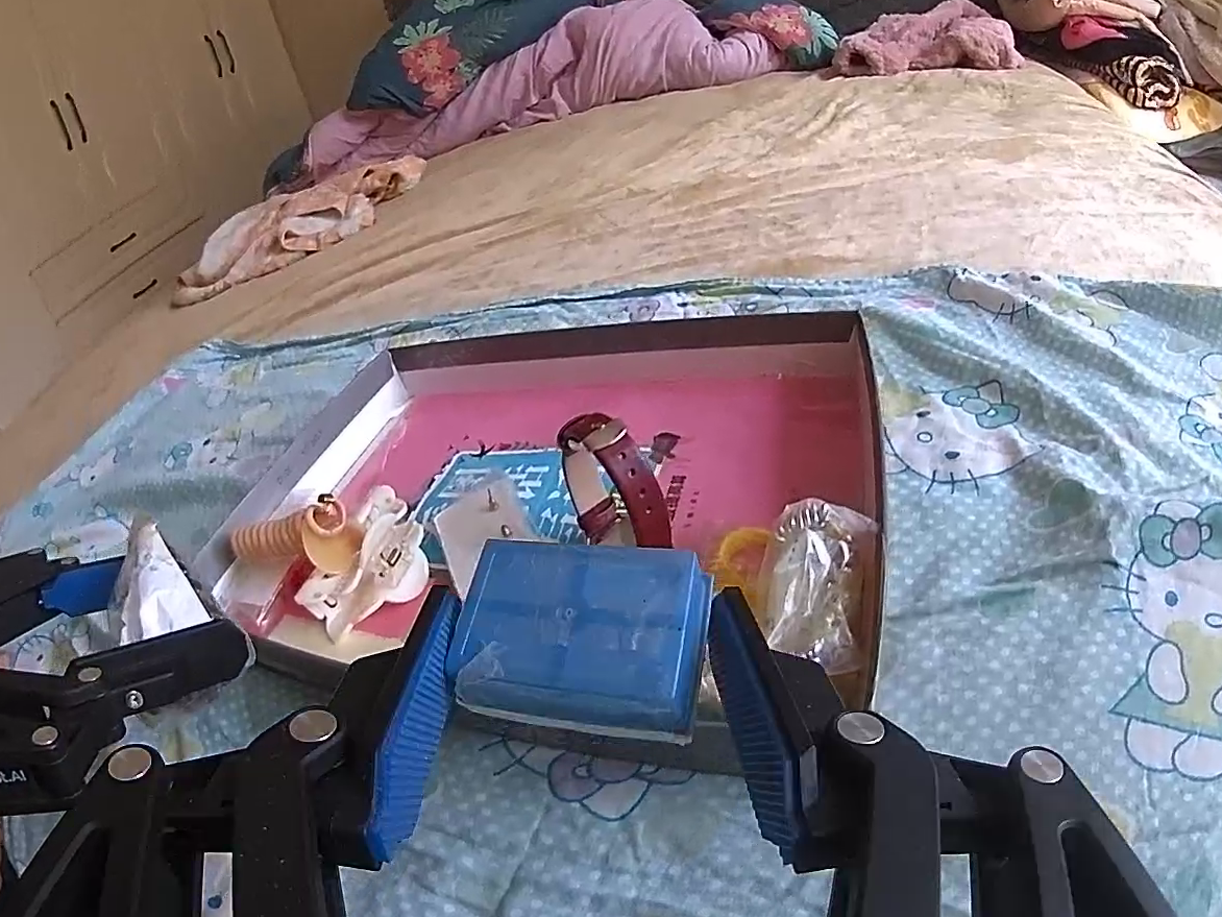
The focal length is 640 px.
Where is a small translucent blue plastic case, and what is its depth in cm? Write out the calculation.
Pixel: (570, 636)
Edges: (567, 729), (589, 545)
Span in the image = sqrt((589 - 567)^2 + (729 - 545)^2) = 185 px
Actual span ≈ 3.2 cm
Depth = focal length * actual span / span in the image = 640 * 3.2 / 185 = 11.1 cm
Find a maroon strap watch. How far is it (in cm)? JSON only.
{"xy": [593, 439], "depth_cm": 21.1}
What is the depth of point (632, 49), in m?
1.235
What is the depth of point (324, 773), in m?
0.067
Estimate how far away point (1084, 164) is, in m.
0.501
